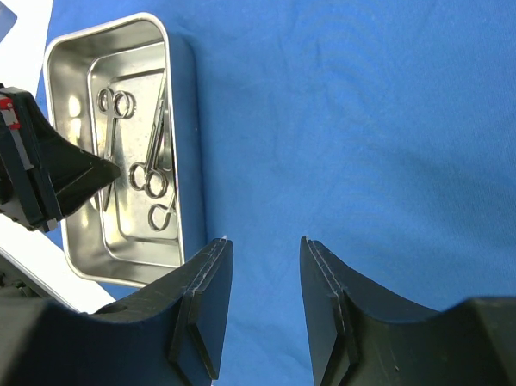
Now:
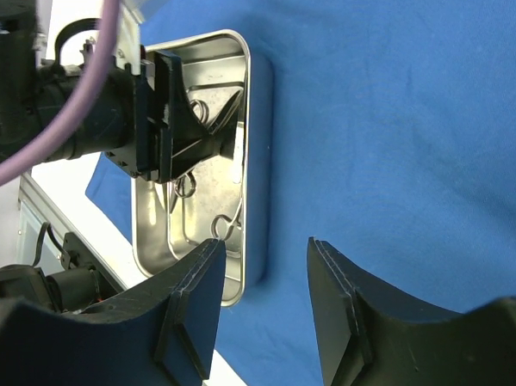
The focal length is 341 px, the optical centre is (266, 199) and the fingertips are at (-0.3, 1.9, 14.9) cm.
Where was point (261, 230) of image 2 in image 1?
[197, 212]
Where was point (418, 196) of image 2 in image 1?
[337, 156]
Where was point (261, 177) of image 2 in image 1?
[192, 159]
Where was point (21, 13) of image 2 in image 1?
out of view
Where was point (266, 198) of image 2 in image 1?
[199, 180]
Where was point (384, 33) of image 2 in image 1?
[292, 10]
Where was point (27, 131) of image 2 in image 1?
out of view
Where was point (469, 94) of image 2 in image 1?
[370, 59]
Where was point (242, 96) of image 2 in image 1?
[165, 83]
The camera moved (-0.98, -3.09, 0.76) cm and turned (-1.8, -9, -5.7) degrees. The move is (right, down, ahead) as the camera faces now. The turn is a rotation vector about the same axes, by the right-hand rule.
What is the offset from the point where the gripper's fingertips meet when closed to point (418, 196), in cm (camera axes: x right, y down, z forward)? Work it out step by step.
In image 1: (337, 156)
Lens distortion: small
Corrected for the turn = (337, 156) rotated by (1.8, 9, 5.7) degrees = (400, 153)
Parallax in y = 153 - 196 = -43 px
Pixels from centre = 153 - 199 = -46 px
Depth = (focal length × move down - pixels from centre × move ahead) / parallax = (341 × (-3.09) - (-46) × 0.76) / (-43) = (-1053.69 - (-34.96)) / (-43) = -1018.73 / (-43) = 23.7 cm
Right of the camera = (x - centre x) × depth / focal length = (418 - 266) × 23.7 / 341 = 10.6 cm
Down from the camera = (y - centre y) × depth / focal length = (196 - 199) × 23.7 / 341 = -0.2 cm
From the fingertips = (right, down, depth) - fingertips = (10.6, -0.2, 23.7) - (-0.3, 1.9, 14.9) = (10.9, -2.1, 8.8) cm
Is that point where the fingertips would close? no
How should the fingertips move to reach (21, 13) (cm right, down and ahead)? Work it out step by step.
In image 1: out of view, so can't triangulate
Depth ≈ 15.6 cm
Right of the camera ≈ -11.3 cm
Down from the camera ≈ -8.7 cm
From the fingertips = (right, down, depth) - fingertips = (-11.3, -8.7, 15.6) - (-0.3, 1.9, 14.9) = (-11.0, -10.6, 0.7) cm
Is that point where the fingertips would close? no
